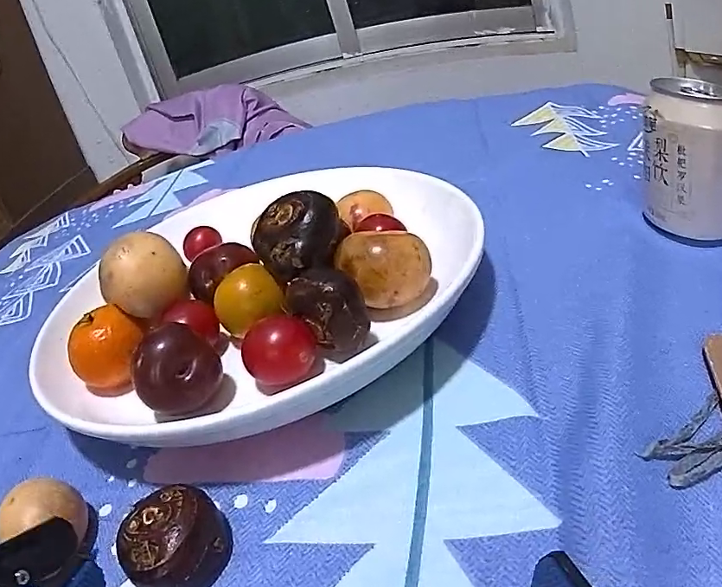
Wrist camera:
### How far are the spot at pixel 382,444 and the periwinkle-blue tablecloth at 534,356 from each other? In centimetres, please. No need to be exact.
8

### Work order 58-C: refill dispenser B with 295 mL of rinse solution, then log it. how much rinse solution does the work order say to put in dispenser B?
295 mL

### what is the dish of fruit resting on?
a table with a blue cloth

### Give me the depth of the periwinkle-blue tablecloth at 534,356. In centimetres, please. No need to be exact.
22

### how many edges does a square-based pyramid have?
8 edges

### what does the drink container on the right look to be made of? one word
metal

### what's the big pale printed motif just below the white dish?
a stylized tree

